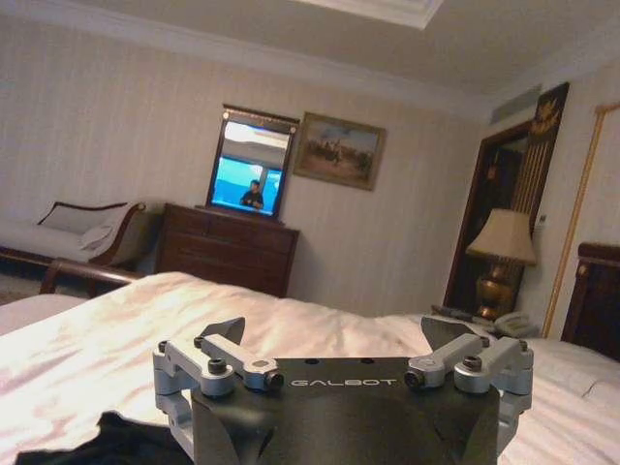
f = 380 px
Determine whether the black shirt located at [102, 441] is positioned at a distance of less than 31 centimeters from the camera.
Nope.
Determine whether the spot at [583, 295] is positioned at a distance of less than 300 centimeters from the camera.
Yep.
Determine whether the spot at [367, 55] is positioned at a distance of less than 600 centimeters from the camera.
Yep.
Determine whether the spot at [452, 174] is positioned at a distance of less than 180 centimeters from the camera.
Nope.
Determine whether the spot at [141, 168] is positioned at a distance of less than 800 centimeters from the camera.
Yep.
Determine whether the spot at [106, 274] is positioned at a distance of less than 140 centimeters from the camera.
Nope.
